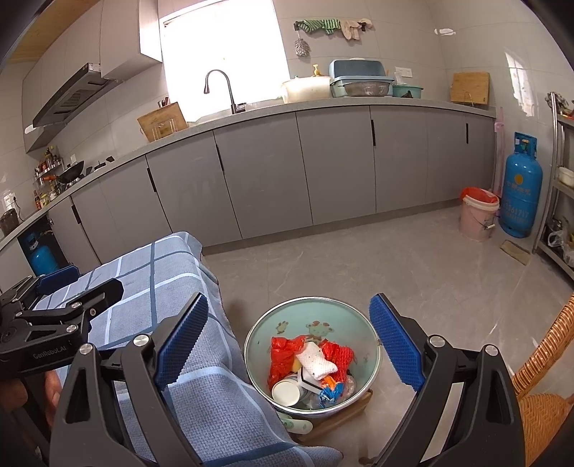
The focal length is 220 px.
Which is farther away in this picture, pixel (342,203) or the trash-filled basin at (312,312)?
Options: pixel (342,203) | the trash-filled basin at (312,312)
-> pixel (342,203)
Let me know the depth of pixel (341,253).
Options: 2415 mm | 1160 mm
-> 1160 mm
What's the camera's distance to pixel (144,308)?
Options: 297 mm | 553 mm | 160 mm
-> 297 mm
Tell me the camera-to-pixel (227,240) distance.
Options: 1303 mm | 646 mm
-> 1303 mm
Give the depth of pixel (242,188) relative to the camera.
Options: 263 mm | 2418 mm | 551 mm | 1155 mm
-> 1155 mm
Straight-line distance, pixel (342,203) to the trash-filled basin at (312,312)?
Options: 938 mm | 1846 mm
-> 938 mm
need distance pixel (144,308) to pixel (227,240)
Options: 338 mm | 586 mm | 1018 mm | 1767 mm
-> 1018 mm
